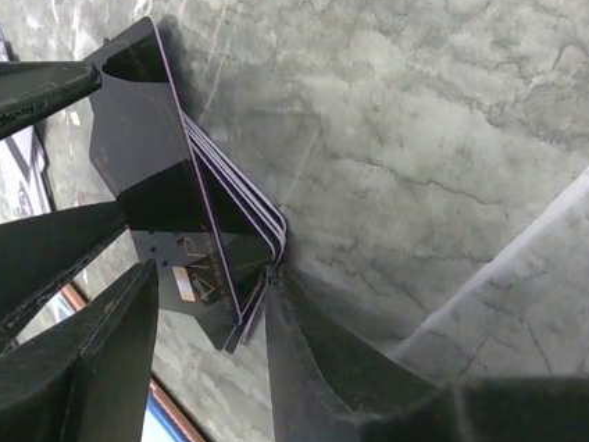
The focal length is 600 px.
**Question:** The spot at (520, 168) and the spot at (247, 93): which one is nearer to the camera? Return JSON.
**Answer:** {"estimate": "spot at (520, 168)"}

**Question:** The spot at (448, 185) and the spot at (77, 238): which one is nearer to the camera? Return JSON.
**Answer:** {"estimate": "spot at (448, 185)"}

**Question:** The spot at (300, 89) and the spot at (545, 234): which one is nearer to the camera? Return JSON.
**Answer:** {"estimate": "spot at (545, 234)"}

**Question:** How far does the camera sit from the spot at (574, 327)? I need it in mm. Return JSON.
**Answer:** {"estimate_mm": 98}

**Question:** How long would a straight line from the spot at (545, 234) to the spot at (247, 93) be? I need it in mm. Return JSON.
**Answer:** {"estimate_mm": 72}

